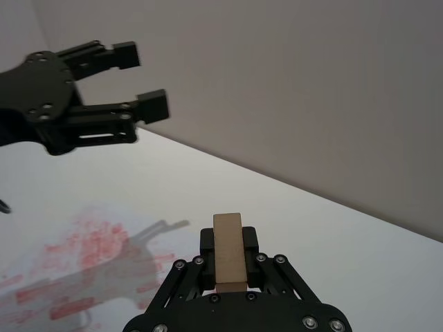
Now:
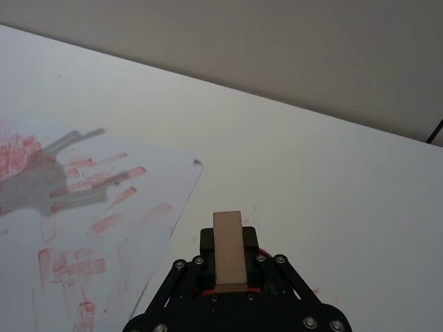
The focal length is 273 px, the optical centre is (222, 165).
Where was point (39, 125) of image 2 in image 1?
[126, 214]
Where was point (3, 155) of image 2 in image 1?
[95, 241]
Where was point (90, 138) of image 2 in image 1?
[171, 232]
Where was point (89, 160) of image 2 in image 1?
[172, 255]
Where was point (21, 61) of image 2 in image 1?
[111, 149]
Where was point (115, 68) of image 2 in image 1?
[190, 161]
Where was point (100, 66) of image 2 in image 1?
[176, 159]
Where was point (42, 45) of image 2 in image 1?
hidden
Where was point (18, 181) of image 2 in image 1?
[108, 270]
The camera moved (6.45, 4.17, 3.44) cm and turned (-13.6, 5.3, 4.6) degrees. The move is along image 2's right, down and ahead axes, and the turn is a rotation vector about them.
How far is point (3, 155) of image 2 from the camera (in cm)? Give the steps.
Same point in image 1: (95, 241)
Lens distortion: small
Corrected for the turn = (95, 241) rotated by (13.6, -5.3, -4.6) degrees = (73, 187)
Shift in x = 73 - 3 = 70 px
Pixels from centre = 73 - 222 = -149 px
Depth = (focal length * move right - pixels from centre * move ahead) / shift = (273 * 6.45 - (-149) * 3.44) / 70 = (1760.85 - (-512.56)) / 70 = 2273.41 / 70 = 32.5 cm
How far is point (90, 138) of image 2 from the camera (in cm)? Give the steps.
Same point in image 1: (171, 232)
Lens distortion: small
Corrected for the turn = (171, 232) rotated by (13.6, -5.3, -4.6) degrees = (149, 171)
Shift in x = 149 - 90 = 59 px
Pixels from centre = 149 - 222 = -73 px
Depth = (focal length * move right - pixels from centre * move ahead) / shift = (273 * 6.45 - (-73) * 3.44) / 59 = (1760.85 - (-251.12)) / 59 = 2011.97 / 59 = 34.1 cm
